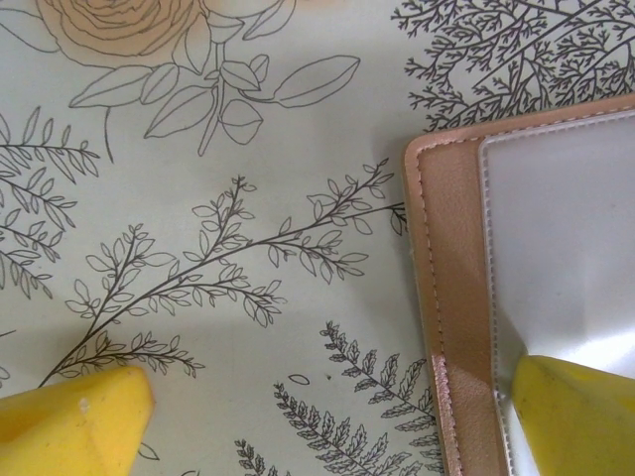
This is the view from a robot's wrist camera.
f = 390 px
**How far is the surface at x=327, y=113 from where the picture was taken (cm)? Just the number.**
8.7

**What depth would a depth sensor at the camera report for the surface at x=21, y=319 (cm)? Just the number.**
9.1

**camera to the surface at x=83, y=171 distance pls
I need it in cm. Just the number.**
8.7

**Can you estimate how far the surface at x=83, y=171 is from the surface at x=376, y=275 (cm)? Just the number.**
7.1

